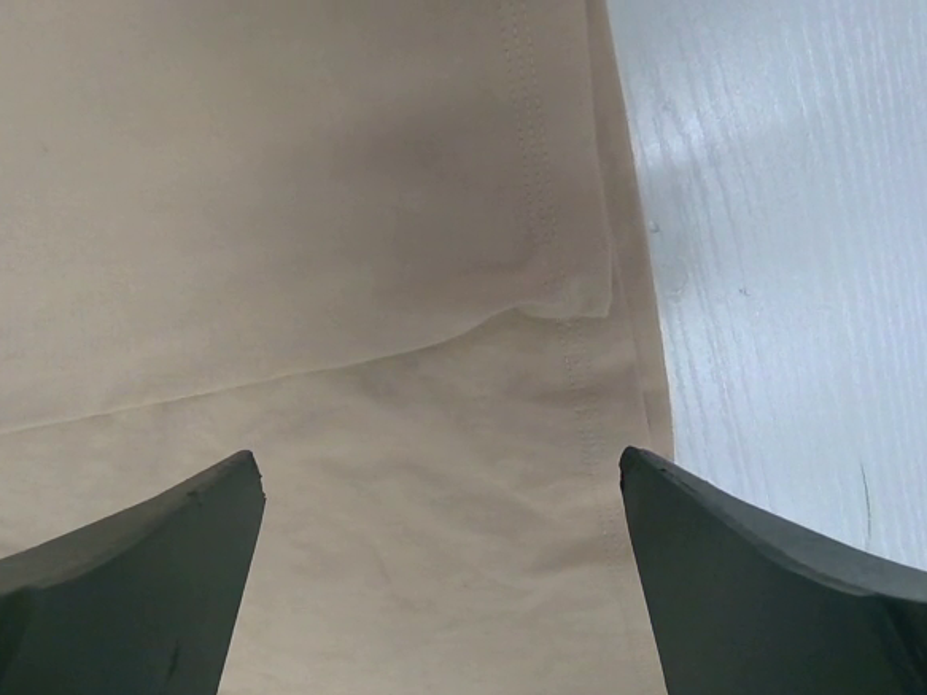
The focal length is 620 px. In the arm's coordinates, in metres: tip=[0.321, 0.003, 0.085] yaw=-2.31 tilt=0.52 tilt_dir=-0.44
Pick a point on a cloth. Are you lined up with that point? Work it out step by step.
Cloth: at (328, 237)
Going straight down, the gripper lands at: (479, 362)
Error right in the picture ≈ -0.051 m
Error up in the picture ≈ 0.041 m
Picture right, in the arm's axes = (cos(yaw), sin(yaw)) = (cos(-2.31), sin(-2.31)) = (-0.674, -0.739)
Picture up, in the arm's axes = (-sin(yaw), cos(yaw)) = (0.739, -0.674)
Move = error right × picture right + error up × picture up = -0.051 × (-0.674, -0.739) + 0.041 × (0.739, -0.674) = (0.065, 0.010) m
New position = tip + move = (0.321, 0.003) + (0.065, 0.010) = (0.386, 0.013) m
Length of the move = √(0.065² + 0.010²) = 0.066 m
Lined up (within 0.02 m)? 0.066 ≥ 0.02, so no
